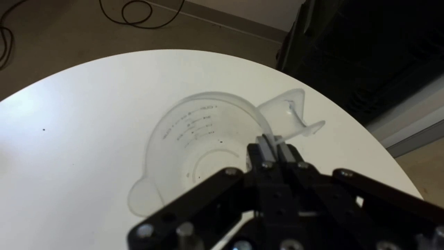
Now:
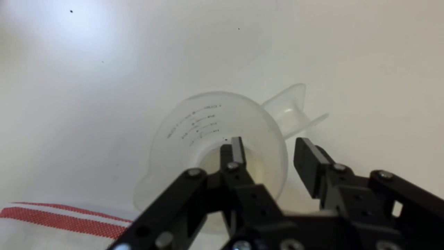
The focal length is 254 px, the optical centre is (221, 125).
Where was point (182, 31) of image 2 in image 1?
[129, 140]
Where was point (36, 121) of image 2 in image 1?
[29, 214]
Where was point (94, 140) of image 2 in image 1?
[76, 220]
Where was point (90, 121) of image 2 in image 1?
[72, 208]
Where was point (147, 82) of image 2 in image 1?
[109, 176]
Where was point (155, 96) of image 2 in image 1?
[116, 184]
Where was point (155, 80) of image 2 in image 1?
[114, 174]
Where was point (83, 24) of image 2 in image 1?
[57, 141]
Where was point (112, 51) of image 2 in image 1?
[82, 158]
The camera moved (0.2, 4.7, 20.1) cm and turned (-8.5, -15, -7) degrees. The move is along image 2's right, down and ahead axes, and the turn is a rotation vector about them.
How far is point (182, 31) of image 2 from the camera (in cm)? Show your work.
Match in image 1: (129, 140)
Lens distortion: small
Corrected for the turn = (129, 140) rotated by (8.5, 15, 7) degrees = (200, 96)
Parallax in y = 96 − 31 = 65 px
Pixels from centre = 96 − 125 = -29 px
Depth = (focal length × move down − pixels from centre × move ahead) ÷ parallax = (254 × 4.7 − (-29) × 20.1) ÷ 65 = (1193.8 − (-582.9)) ÷ 65 = 1776.7 ÷ 65 = 27.3 cm
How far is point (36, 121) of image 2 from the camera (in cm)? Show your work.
Match in image 1: (29, 214)
Lens distortion: small
Corrected for the turn = (29, 214) rotated by (8.5, 15, 7) degrees = (116, 148)
Parallax in x = 116 − 36 = 80 px
Pixels from centre = 116 − 221 = -105 px
Depth = (focal length × move right − pixels from centre × move ahead) ÷ parallax = (254 × 0.2 − (-105) × 20.1) ÷ 80 = (50.8 − (-2110.5)) ÷ 80 = 2161.3 ÷ 80 = 27.0 cm
